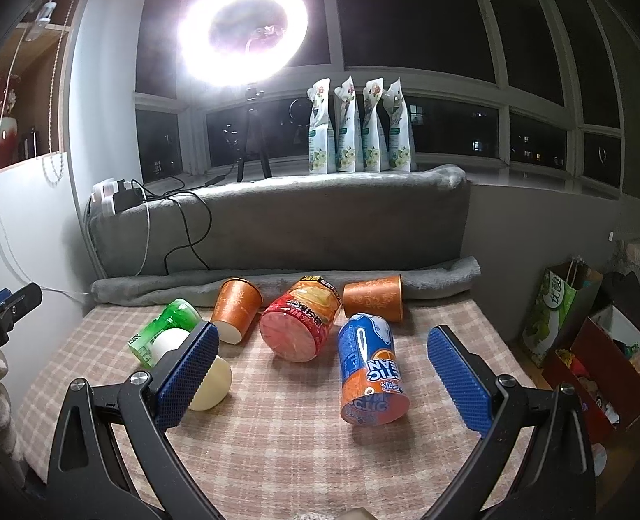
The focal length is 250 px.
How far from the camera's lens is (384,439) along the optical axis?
0.198 meters

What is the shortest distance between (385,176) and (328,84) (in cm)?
25.9

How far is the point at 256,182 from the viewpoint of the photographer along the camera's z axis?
42.7cm

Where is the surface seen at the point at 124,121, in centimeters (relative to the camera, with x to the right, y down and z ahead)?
(-63.4, -44.1, 54.3)

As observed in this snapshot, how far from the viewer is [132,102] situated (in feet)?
1.824

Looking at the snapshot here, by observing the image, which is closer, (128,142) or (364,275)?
(364,275)

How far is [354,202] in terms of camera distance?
1.317ft

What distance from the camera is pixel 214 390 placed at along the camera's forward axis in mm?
246

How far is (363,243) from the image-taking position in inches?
16.95

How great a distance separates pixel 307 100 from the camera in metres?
0.999

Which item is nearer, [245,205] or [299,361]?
[299,361]

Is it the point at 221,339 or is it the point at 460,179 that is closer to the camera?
the point at 221,339

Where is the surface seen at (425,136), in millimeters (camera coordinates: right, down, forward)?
(512, -594, 1048)

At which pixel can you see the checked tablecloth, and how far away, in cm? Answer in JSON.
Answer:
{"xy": [278, 425], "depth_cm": 22.7}

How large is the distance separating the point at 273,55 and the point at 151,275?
0.532 metres

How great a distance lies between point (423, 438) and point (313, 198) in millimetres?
367

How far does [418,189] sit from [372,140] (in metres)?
0.207

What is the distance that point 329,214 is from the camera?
1.351ft
